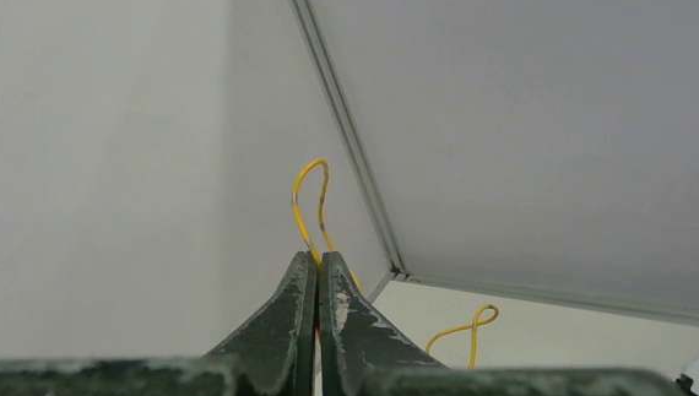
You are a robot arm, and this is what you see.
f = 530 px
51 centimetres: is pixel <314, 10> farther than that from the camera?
Yes.
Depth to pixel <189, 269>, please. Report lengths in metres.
0.825 metres.
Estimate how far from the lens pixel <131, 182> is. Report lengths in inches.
29.2 inches.
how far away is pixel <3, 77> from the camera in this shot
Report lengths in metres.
0.605 metres.
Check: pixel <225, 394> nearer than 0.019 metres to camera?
No.
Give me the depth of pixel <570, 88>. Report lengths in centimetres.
82.9 centimetres.
